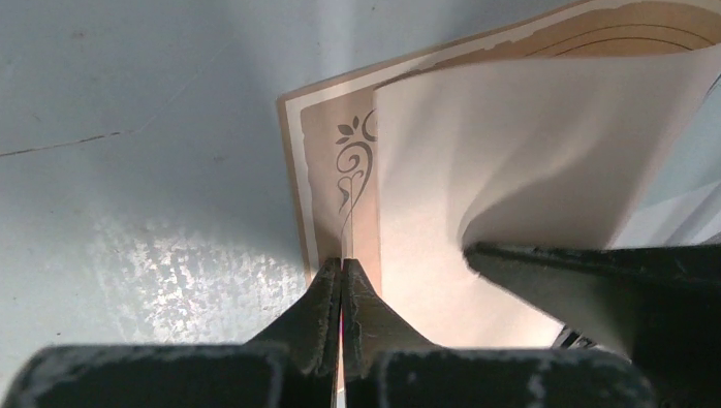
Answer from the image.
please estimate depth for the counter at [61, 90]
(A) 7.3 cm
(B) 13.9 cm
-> A
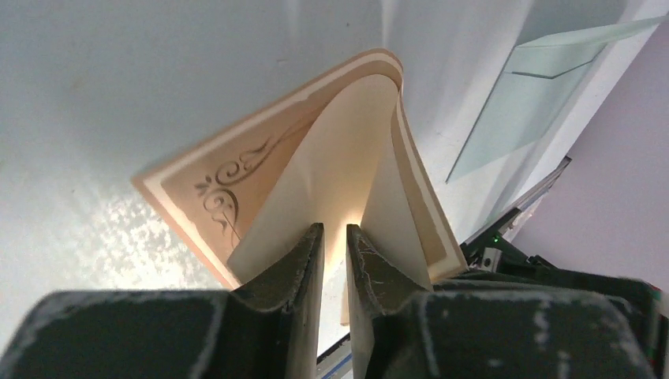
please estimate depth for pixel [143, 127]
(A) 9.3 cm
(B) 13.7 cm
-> A
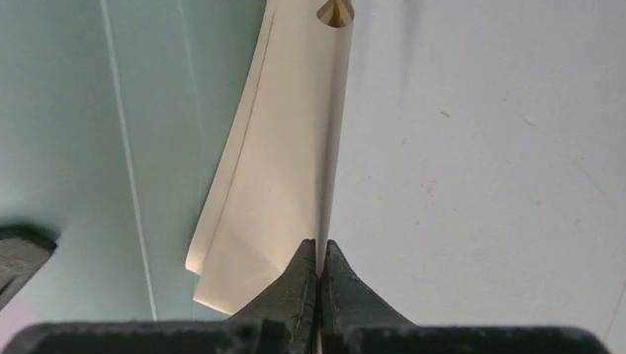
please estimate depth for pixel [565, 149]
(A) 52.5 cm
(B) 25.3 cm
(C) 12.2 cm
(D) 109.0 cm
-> B
